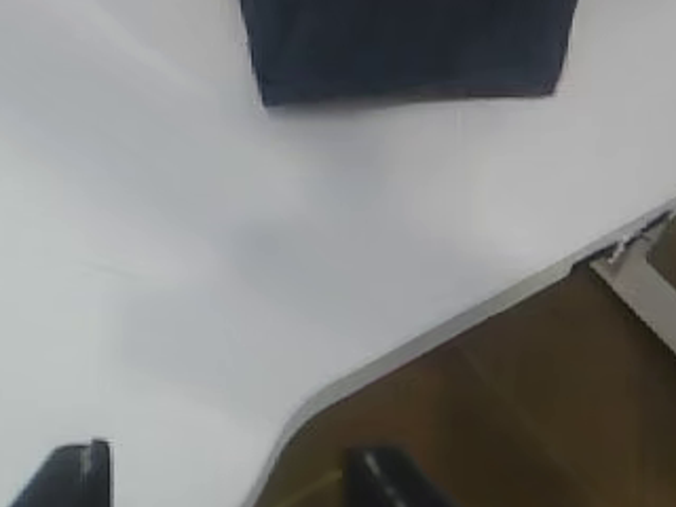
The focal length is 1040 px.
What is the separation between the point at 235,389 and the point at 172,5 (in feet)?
0.635

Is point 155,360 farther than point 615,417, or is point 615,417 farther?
point 615,417

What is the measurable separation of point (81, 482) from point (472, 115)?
35.4 cm

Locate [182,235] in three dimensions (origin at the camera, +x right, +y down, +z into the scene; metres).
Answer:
(-0.059, -0.007, 0.394)

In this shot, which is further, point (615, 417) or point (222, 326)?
point (615, 417)

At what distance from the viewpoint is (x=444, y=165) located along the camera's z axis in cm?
42.0

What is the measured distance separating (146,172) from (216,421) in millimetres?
112

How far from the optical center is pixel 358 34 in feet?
1.269

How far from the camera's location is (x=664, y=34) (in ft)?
1.535

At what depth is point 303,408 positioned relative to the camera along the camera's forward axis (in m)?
0.358

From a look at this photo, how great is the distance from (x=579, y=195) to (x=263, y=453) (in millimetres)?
163

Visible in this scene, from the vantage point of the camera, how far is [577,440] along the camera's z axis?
112.2cm

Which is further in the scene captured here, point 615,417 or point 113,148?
point 615,417

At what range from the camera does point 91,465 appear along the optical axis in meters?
0.106

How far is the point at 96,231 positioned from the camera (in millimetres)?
392

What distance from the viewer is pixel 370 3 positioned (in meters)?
0.378

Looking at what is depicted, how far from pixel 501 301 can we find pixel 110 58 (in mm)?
195

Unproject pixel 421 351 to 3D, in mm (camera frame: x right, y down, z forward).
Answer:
(29, 35, 375)

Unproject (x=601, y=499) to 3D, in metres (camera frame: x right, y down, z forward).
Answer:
(0.259, 0.246, 1.088)

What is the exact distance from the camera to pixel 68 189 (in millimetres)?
403

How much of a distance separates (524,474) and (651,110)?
716 millimetres
